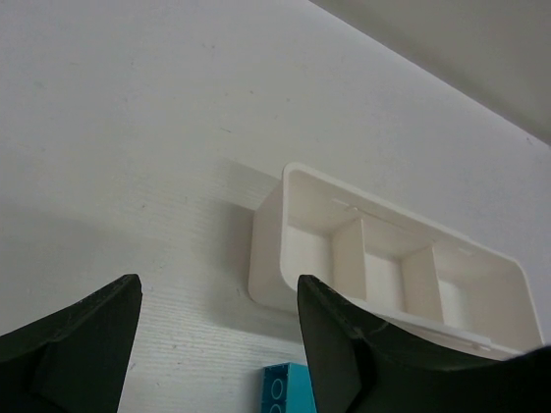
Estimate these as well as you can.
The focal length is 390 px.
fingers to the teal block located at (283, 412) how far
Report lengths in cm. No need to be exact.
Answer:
Approximately 13 cm
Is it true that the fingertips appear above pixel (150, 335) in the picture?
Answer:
Yes
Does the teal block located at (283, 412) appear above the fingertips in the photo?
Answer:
No
